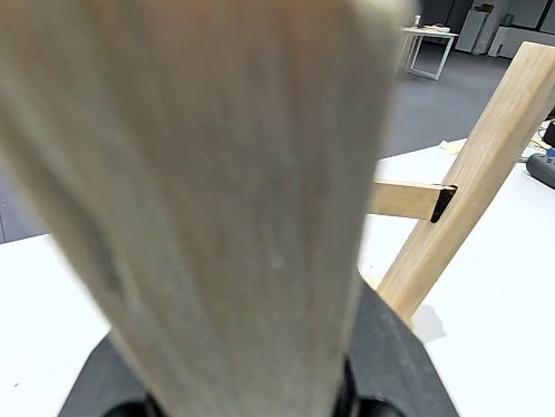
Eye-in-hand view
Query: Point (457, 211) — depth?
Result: Point (457, 211) sits about 219mm away.
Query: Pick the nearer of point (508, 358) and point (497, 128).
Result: Point (497, 128), by the look of it.
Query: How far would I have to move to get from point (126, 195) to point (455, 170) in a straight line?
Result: About 238mm, straight-line.
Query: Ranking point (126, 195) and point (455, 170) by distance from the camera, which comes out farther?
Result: Point (455, 170) lies farther out.
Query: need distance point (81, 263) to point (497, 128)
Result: Close to 233mm.
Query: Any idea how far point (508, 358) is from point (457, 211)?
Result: Approximately 166mm.
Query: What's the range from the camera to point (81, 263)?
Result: The depth is 46mm.
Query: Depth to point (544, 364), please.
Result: Maybe 280mm.
